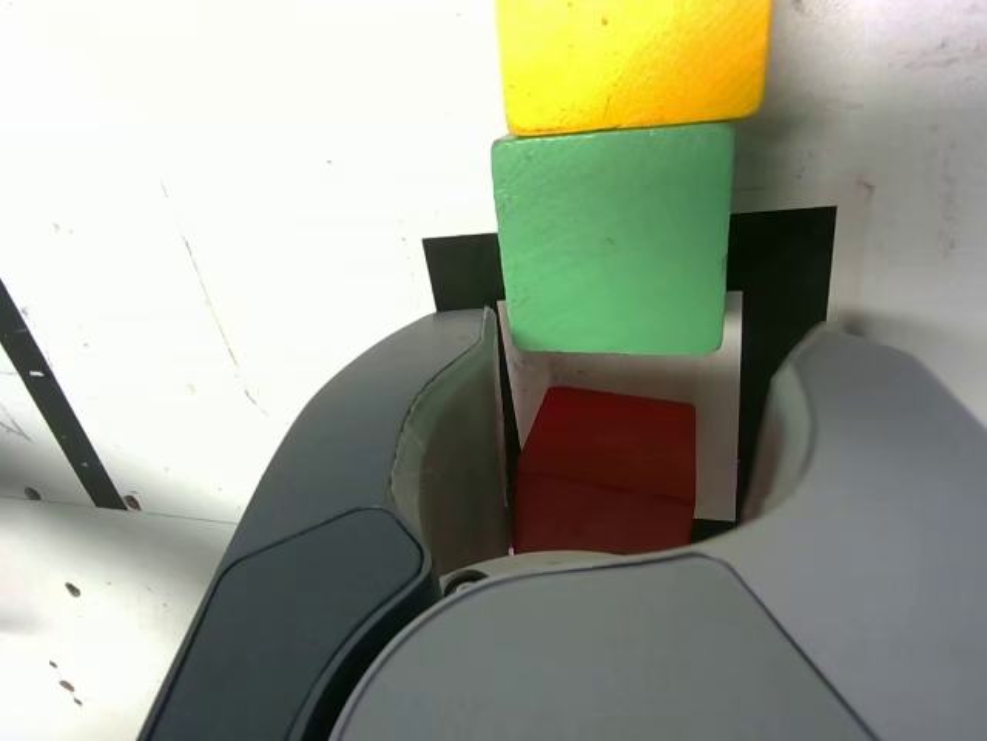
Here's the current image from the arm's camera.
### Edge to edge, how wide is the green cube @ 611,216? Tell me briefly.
roughly 40mm

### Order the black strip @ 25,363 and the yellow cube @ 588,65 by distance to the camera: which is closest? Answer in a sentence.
The nearer one is the yellow cube.

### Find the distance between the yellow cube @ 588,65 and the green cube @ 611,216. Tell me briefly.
Looks like 24mm.

